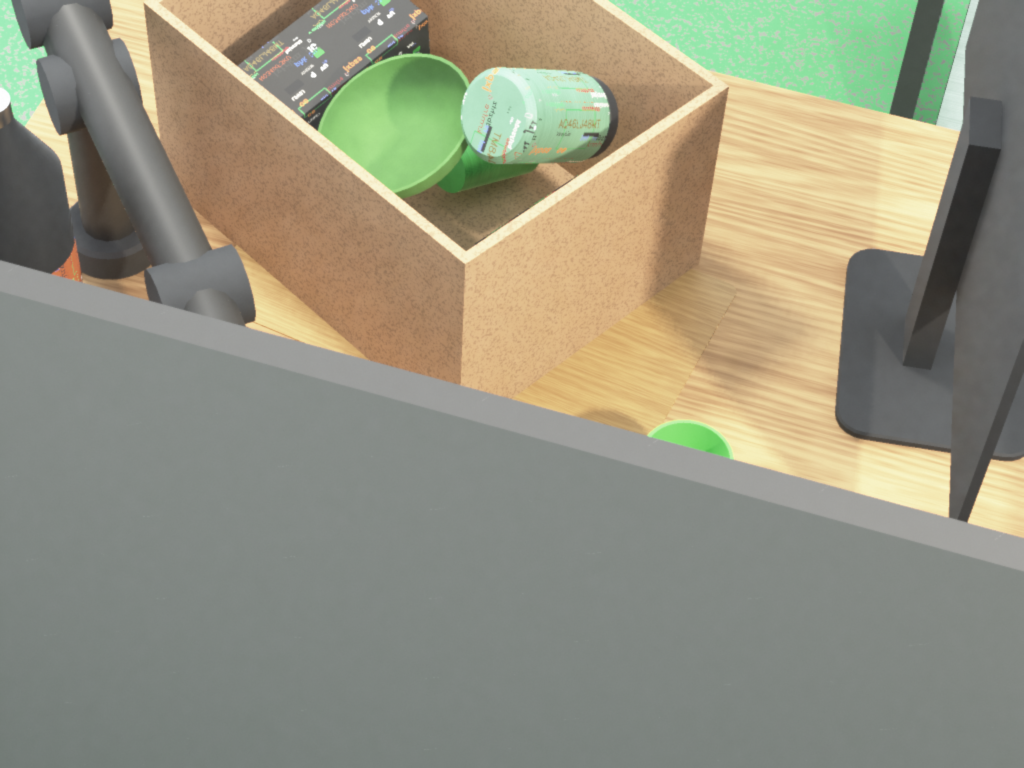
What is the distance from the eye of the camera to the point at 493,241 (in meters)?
1.597

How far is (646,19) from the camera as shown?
3.396 metres

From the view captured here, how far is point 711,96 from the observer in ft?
5.610

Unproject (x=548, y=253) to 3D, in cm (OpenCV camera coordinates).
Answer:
(2.9, -10.5, 166.7)

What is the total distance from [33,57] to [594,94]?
178.7 centimetres

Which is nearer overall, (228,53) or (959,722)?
(959,722)

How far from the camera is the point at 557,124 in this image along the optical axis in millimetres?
1669

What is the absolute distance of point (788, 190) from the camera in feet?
6.410

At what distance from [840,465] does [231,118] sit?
593 millimetres

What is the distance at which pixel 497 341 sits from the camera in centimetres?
169.6

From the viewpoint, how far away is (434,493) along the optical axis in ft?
3.652

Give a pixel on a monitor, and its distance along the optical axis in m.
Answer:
(966, 257), 1.696 m

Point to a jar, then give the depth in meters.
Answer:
[538, 116], 1.647 meters

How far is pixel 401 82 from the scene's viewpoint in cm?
177.9

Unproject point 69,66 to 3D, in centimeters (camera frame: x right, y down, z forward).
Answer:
(-36.1, -25.9, 168.6)

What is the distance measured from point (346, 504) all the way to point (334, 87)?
729mm

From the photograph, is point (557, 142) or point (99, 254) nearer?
point (557, 142)

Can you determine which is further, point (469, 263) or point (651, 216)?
point (651, 216)

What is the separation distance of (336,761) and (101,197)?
624mm
